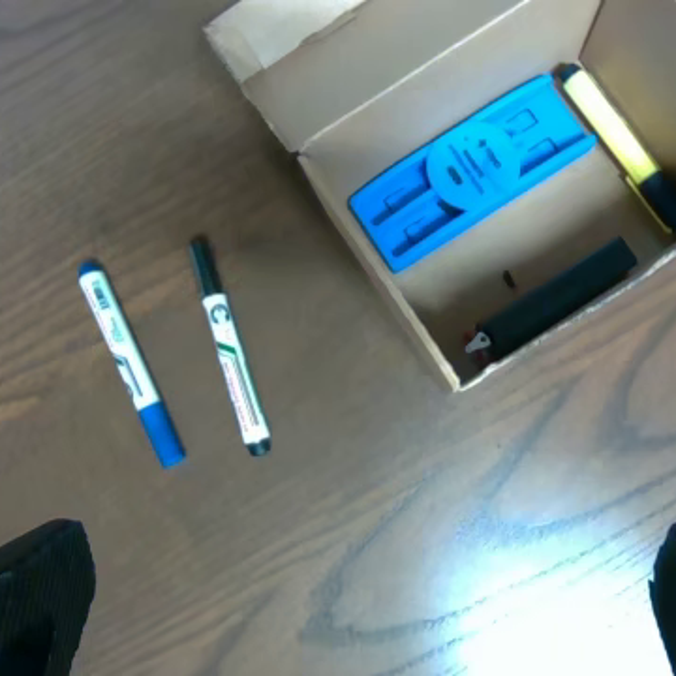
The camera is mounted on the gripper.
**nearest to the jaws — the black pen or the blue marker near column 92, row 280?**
The black pen

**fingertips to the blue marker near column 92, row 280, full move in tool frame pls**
Left by 0.172 m; down by 0.063 m; forward by 0.286 m

